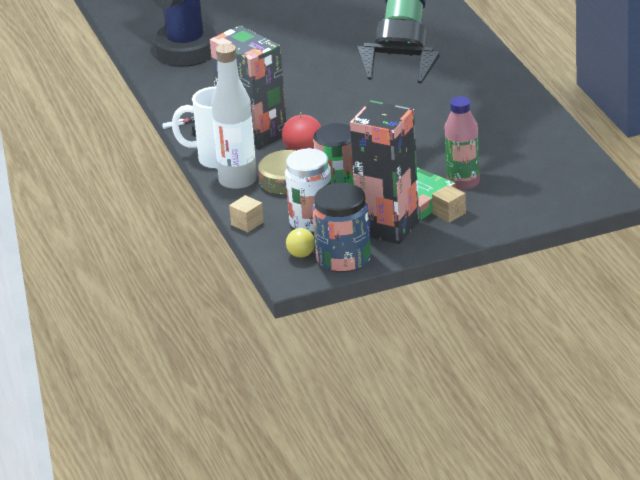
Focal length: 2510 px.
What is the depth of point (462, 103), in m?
3.793
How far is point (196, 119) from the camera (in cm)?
392.4
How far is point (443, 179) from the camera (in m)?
3.833
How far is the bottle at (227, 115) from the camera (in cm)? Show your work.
Real size: about 5.7 cm
Opposite edges: (213, 117), (250, 114)
Size in pixels = sqrt((250 - 213)^2 + (117 - 114)^2) = 37 px
Depth = focal length * real size / size in pixels = 2510 * 5.7 / 37 = 386.7 cm
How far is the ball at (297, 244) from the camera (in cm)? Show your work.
Real size: about 4.1 cm
Opposite edges: (290, 252), (310, 232)
Size in pixels = sqrt((310 - 290)^2 + (252 - 232)^2) = 28 px
Depth = focal length * real size / size in pixels = 2510 * 4.1 / 28 = 367.5 cm
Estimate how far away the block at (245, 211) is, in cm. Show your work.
Real size: about 5.5 cm
Opposite edges: (244, 196), (248, 231)
Size in pixels = sqrt((248 - 244)^2 + (231 - 196)^2) = 35 px
Depth = focal length * real size / size in pixels = 2510 * 5.5 / 35 = 394.4 cm
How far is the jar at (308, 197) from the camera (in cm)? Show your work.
Real size: about 12.2 cm
Opposite edges: (308, 149), (308, 230)
Size in pixels = 230 - 149 = 81 px
Depth = focal length * real size / size in pixels = 2510 * 12.2 / 81 = 378.0 cm
